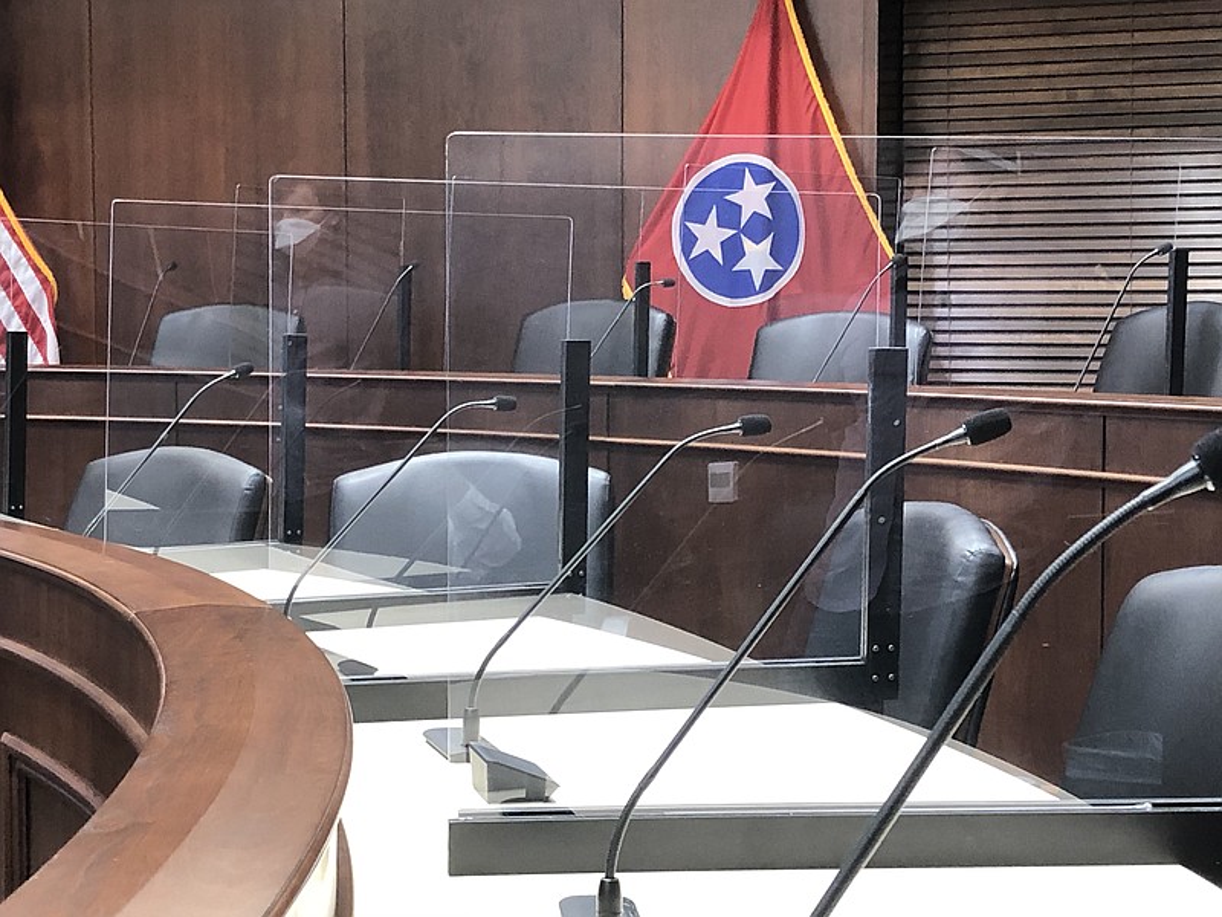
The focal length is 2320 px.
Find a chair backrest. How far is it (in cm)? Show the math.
Position in the image: (469, 517)
Opposite edges: (332, 502), (607, 544)
Size in the image = √((607 - 332)² + (544 - 502)²) = 278 px
True size ≈ 46.6 cm
Depth = focal length · true size / size in the image = 2320 · 46.6 / 278 = 388.9 cm
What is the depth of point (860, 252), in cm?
395.0
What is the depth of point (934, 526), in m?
3.799
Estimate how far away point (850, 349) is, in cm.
388.0
